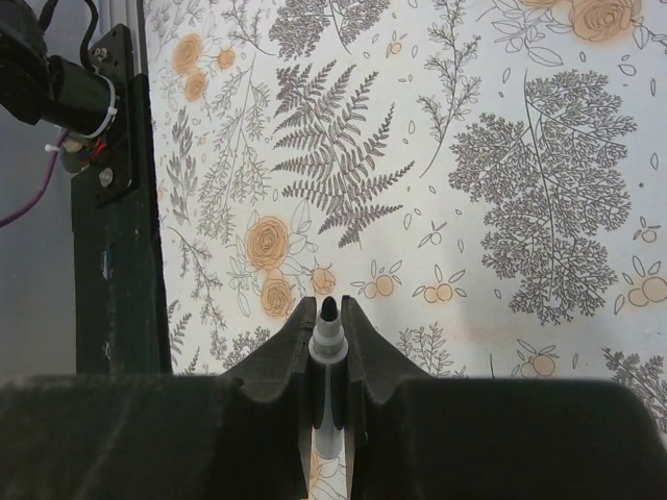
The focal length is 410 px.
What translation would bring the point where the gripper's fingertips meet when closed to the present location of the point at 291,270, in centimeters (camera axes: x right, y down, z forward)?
(-2.8, -0.8, 13.6)

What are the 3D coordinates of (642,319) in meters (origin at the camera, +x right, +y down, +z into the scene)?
(0.140, 0.029, 0.183)

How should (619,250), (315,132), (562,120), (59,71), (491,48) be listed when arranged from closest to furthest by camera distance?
(619,250) → (562,120) → (491,48) → (315,132) → (59,71)

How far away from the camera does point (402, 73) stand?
0.262 m

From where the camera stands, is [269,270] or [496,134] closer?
[496,134]

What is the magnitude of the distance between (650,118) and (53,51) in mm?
657

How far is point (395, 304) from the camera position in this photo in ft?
0.799

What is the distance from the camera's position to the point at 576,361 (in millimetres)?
194

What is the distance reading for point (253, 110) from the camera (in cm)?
32.4

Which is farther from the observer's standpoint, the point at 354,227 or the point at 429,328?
the point at 354,227

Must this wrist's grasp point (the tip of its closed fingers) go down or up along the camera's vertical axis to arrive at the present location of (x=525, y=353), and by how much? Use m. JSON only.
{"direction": "down", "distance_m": 0.031}

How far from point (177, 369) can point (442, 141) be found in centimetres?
26.2

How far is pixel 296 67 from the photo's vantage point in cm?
30.9

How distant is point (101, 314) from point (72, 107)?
0.195m

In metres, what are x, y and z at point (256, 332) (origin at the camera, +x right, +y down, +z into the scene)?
(-0.055, 0.056, 0.292)

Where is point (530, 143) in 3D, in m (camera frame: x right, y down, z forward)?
(0.105, -0.060, 0.218)

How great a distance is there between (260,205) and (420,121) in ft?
0.428

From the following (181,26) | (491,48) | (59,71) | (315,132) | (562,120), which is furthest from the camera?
(181,26)

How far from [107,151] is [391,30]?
0.308 m

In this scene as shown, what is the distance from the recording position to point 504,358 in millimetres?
210

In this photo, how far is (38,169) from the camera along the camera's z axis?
50.2 centimetres

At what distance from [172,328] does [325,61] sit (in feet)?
0.791

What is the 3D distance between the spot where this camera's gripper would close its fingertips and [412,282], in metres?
0.102

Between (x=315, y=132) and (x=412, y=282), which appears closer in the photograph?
(x=412, y=282)

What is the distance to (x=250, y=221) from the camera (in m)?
0.310

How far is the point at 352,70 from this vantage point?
0.282 metres

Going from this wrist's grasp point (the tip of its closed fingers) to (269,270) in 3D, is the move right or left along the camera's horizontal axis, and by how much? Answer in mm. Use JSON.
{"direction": "left", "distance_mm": 45}
